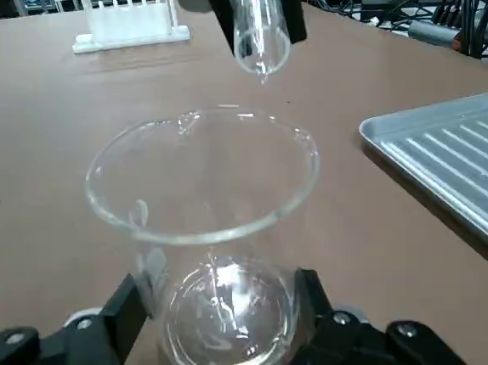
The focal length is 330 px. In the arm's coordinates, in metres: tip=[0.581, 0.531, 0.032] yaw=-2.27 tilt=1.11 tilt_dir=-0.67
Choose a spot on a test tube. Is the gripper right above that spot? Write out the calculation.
Test tube: pixel (262, 40)
Going straight down, the gripper lands at: (229, 307)
Gap right in the image ≈ 0.022 m
Gap up in the image ≈ 0.053 m
Image right, in the arm's axes = (cos(yaw), sin(yaw)) = (cos(-2.27), sin(-2.27)) = (-0.644, -0.765)
Image up, in the arm's axes = (-sin(yaw), cos(yaw)) = (0.765, -0.644)
Move = gap right × image right + gap up × image up = 0.022 × (-0.644, -0.765) + 0.053 × (0.765, -0.644) = (0.026, -0.051) m
Target = tip + move = (0.581, 0.531) + (0.026, -0.051) = (0.607, 0.480) m
Length of the move = √(0.026² + (-0.051)²) = 0.057 m
Lined up (within 0.02 m)? 0.057 ≥ 0.02, so no
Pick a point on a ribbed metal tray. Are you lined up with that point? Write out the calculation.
Ribbed metal tray: pixel (455, 144)
Going straight down, the gripper lands at: (229, 307)
Gap right in the image ≈ 0.190 m
Gap up in the image ≈ 0.144 m
Image right, in the arm's axes = (cos(yaw), sin(yaw)) = (cos(-2.27), sin(-2.27)) = (-0.644, -0.765)
Image up, in the arm's axes = (-sin(yaw), cos(yaw)) = (0.765, -0.644)
Move = gap right × image right + gap up × image up = 0.190 × (-0.644, -0.765) + 0.144 × (0.765, -0.644) = (-0.012, -0.238) m
Target = tip + move = (0.581, 0.531) + (-0.012, -0.238) = (0.569, 0.293) m
Length of the move = √((-0.012)² + (-0.238)²) = 0.238 m
Lined up (within 0.02 m)? 0.238 ≥ 0.02, so no
